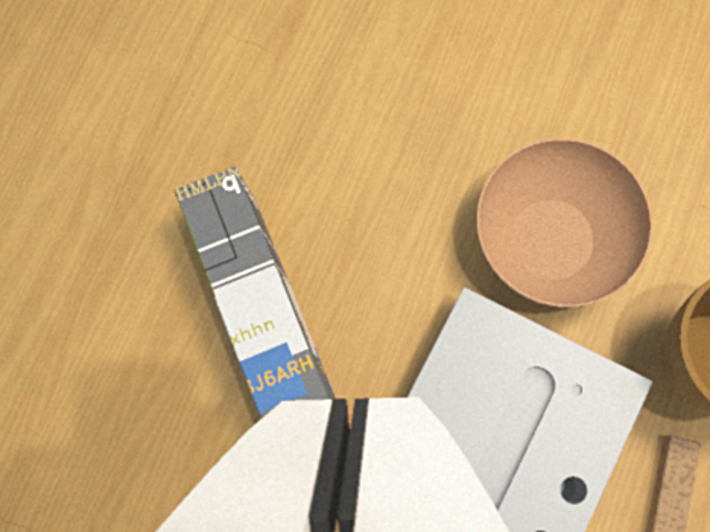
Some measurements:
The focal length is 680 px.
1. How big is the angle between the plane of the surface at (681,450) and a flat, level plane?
0°
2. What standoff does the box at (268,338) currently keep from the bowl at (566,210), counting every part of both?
110 mm
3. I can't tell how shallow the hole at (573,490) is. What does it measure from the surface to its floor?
29 mm
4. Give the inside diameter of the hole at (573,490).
15 mm
